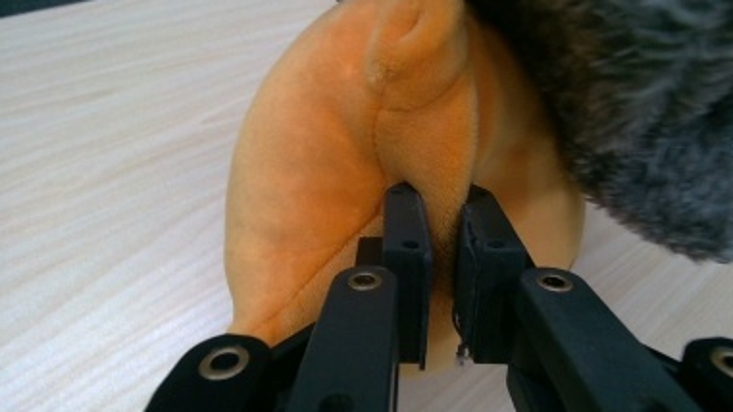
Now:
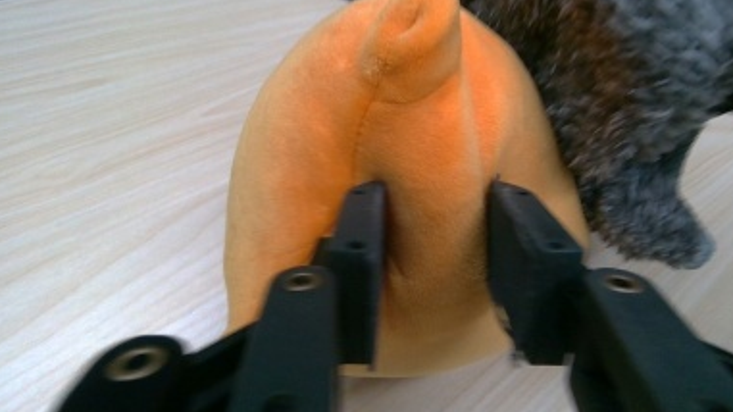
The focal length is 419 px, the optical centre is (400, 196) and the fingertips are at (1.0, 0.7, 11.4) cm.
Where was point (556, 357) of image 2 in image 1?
[502, 355]
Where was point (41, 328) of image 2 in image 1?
[49, 325]
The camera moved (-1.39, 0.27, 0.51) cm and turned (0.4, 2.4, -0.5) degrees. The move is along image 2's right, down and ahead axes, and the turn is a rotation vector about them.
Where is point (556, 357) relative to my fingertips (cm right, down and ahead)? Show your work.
Match in image 1: (502, 355)
Lens distortion: small
Without the rotation = (502, 355) rotated by (-0.4, -2.4, 0.5) degrees = (482, 358)
Parallax in x = 482 − 556 = -74 px
Pixels from centre = 482 − 400 = 82 px
Depth = (focal length × move right − pixels from centre × move ahead) / parallax = (419 × (-1.39) − 82 × 0.51) / (-74) = (-582.41 − 41.82) / (-74) = -624.23 / (-74) = 8.4 cm
Right of the camera = (x − centre x) × depth / focal length = (556 − 400) × 8.4 / 419 = 3.1 cm
Down from the camera = (y − centre y) × depth / focal length = (357 − 196) × 8.4 / 419 = 3.2 cm
From the fingertips = (right, down, depth) − fingertips = (3.1, 3.2, 8.4) − (1.0, 0.7, 11.4) = (2.1, 2.5, -3.0) cm
Between the fingers? maybe
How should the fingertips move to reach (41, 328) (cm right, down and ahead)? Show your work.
Match in image 1: (49, 325)
Lens distortion: small
Without the rotation = (49, 325) rotated by (-0.4, -2.4, 0.5) degrees = (16, 330)
Parallax in x = 16 − 41 = -25 px
Pixels from centre = 16 − 400 = -384 px
Depth = (focal length × move right − pixels from centre × move ahead) / parallax = (419 × (-1.39) − (-384) × 0.51) / (-25) = (-582.41 − (-195.84)) / (-25) = -386.57 / (-25) = 15.5 cm
Right of the camera = (x − centre x) × depth / focal length = (41 − 400) × 15.5 / 419 = -13.3 cm
Down from the camera = (y − centre y) × depth / focal length = (328 − 196) × 15.5 / 419 = 4.9 cm
From the fingertips = (right, down, depth) − fingertips = (-13.3, 4.9, 15.5) − (1.0, 0.7, 11.4) = (-14.3, 4.2, 4.1) cm
Between the fingers? no
